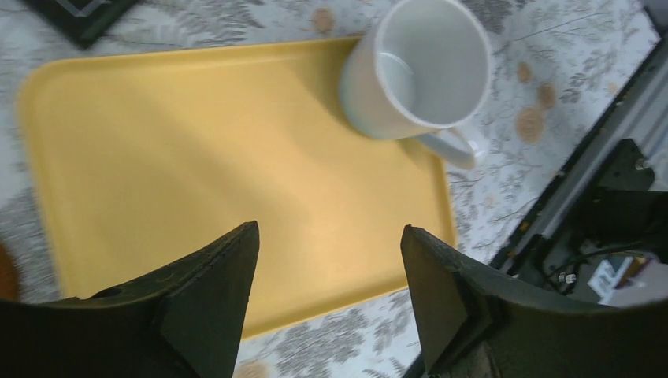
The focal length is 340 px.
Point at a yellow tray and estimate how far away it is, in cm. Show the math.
Position in the image: (191, 142)
Edge pixels: (42, 207), (443, 175)
Span in the image = √((443 − 42)² + (207 − 175)²) = 402 px
Actual span ≈ 31.1 cm
Depth = focal length × actual span ÷ span in the image = 340 × 31.1 ÷ 402 = 26.3 cm
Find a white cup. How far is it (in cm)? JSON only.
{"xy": [416, 75], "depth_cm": 30.7}
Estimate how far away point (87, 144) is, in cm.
23.4
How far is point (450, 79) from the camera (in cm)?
26.6
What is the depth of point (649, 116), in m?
0.416
